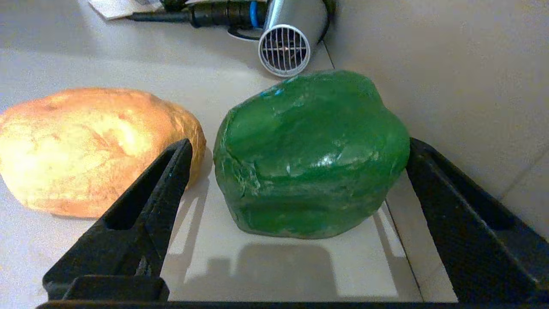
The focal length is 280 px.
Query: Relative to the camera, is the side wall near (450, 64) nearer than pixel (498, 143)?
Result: no
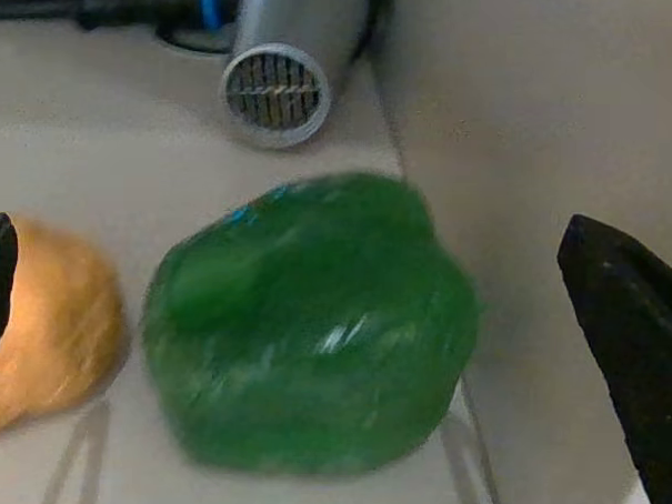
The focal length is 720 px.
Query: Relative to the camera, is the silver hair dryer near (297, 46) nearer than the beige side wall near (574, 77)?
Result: no
